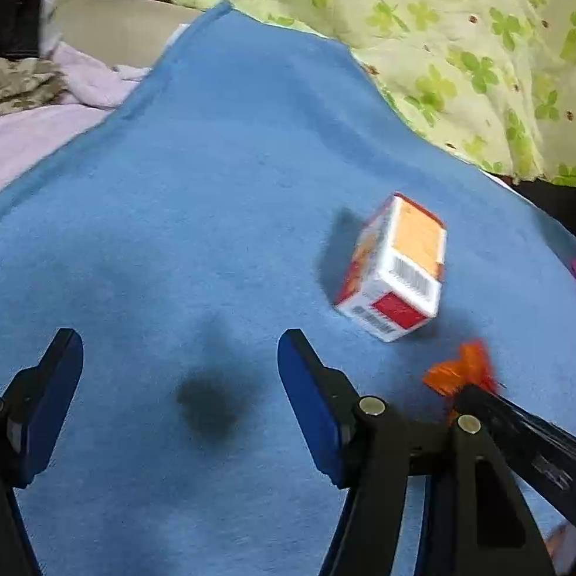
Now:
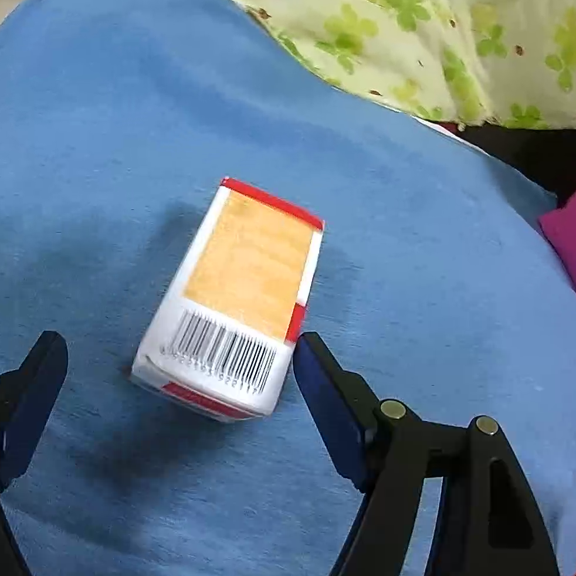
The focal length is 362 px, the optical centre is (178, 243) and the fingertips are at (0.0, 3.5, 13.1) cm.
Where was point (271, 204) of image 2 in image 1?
[421, 210]
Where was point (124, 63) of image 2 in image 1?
[275, 95]
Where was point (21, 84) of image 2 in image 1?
[194, 95]
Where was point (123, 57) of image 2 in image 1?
[274, 90]
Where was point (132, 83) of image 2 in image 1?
[284, 113]
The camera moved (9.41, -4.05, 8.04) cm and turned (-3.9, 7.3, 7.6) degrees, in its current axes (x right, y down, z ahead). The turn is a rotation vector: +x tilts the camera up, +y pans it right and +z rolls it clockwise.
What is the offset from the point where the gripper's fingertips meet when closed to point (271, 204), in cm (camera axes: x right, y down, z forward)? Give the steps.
Same point in image 1: (421, 210)
Lens distortion: too large to triangulate
Estimated depth ≈ 13.6 cm
Right of the camera = (x − centre x) × depth ÷ focal length = (271 − 178) × 13.6 ÷ 362 = 3.5 cm
Down from the camera = (y − centre y) × depth ÷ focal length = (204 − 243) × 13.6 ÷ 362 = -1.5 cm
From the fingertips = (right, down, depth) − fingertips = (3.5, -1.5, 13.6) − (0.0, 3.5, 13.1) = (3.5, -5.0, 0.5) cm
Between the fingers? no
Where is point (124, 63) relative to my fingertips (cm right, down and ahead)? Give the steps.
Same point in image 1: (275, 95)
Lens distortion: too large to triangulate
Estimated depth ≈ 28.6 cm
Right of the camera ≈ -4.7 cm
Down from the camera ≈ -15.8 cm
From the fingertips = (right, down, depth) − fingertips = (-4.7, -15.8, 28.6) − (0.0, 3.5, 13.1) = (-4.7, -19.3, 15.5) cm
Between the fingers? no
